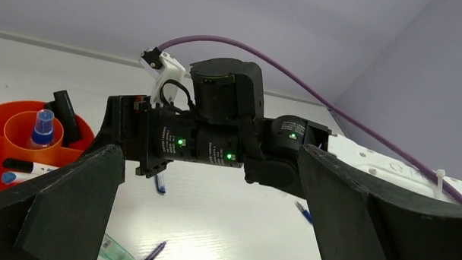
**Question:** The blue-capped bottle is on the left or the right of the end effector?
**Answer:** left

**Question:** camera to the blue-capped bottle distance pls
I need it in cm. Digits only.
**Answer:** 35.3

